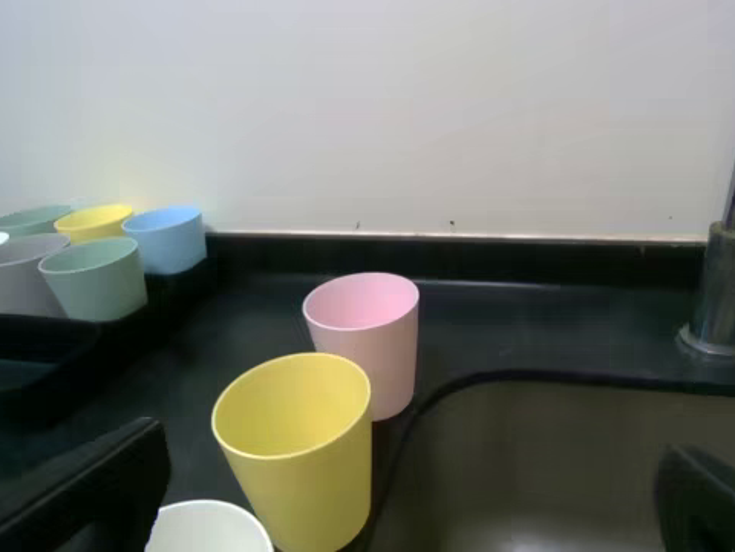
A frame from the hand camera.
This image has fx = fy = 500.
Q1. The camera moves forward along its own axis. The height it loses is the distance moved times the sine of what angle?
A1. around 27 deg

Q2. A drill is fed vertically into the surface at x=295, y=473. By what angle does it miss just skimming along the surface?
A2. around 4 deg

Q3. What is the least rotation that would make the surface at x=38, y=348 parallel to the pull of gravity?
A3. around 6 deg

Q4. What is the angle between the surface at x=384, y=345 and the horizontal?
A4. around 83 deg

